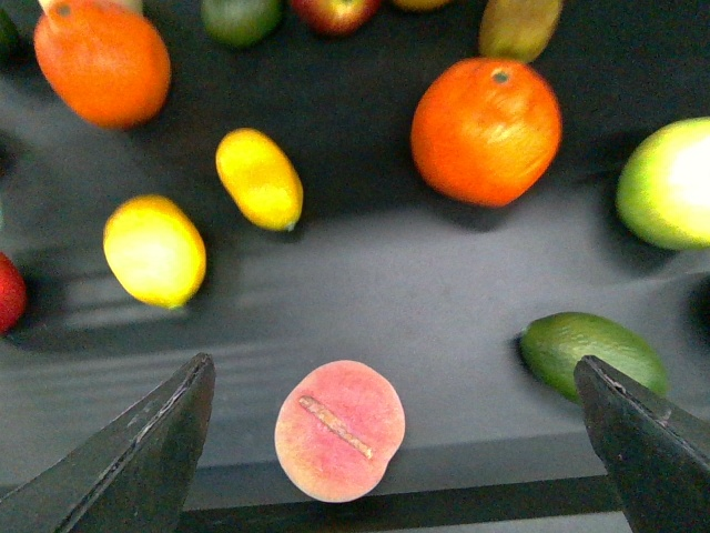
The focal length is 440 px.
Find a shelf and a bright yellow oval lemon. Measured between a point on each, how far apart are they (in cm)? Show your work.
Shelf: pixel (433, 301), depth ~ 29.9 cm
Bright yellow oval lemon: pixel (153, 250), depth ~ 28.4 cm
Gap across the image ~ 18.6 cm
Depth gap = 29.9 - 28.4 = 1.5 cm
Straight-line distance = sqrt(gap across the image**2 + depth gap**2) = sqrt(18.6**2 + 1.5**2) = 18.7 cm
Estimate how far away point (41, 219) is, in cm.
36.1
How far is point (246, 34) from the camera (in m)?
0.353
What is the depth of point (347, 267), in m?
0.314
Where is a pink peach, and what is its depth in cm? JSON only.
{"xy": [338, 429], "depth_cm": 25.1}
